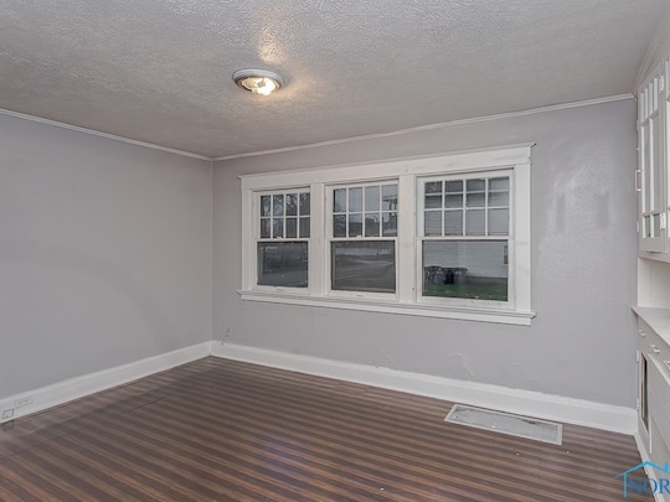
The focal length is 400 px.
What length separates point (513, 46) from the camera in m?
2.32

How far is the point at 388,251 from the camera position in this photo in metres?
4.30

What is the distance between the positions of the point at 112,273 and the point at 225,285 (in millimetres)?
1352

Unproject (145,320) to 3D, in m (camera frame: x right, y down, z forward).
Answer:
(-2.14, 0.79, 4.72)

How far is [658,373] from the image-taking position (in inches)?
84.2

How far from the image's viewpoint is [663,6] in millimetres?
1902

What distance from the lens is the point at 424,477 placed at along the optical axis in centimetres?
253

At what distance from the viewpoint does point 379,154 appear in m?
4.19

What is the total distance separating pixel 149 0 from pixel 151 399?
3.39 meters

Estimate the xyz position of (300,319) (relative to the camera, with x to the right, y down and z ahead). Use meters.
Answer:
(-0.39, 0.80, 4.74)

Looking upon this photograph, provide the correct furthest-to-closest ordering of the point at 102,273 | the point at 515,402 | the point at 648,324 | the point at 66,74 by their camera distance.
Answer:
the point at 102,273 > the point at 515,402 > the point at 66,74 > the point at 648,324

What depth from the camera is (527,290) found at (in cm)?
343

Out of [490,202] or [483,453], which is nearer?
[483,453]

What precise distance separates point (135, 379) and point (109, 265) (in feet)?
4.21

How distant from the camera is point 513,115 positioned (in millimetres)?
3484

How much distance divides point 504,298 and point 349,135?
2.25 metres

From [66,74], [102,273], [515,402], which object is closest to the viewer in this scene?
[66,74]

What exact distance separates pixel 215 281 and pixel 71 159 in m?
2.14

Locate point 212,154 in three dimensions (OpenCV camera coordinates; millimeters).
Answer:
(-1527, -1217, 5200)

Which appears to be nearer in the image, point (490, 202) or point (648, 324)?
point (648, 324)

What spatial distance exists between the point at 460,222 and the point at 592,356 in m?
1.58

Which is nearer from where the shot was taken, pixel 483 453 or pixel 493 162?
pixel 483 453

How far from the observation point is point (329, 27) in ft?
7.15
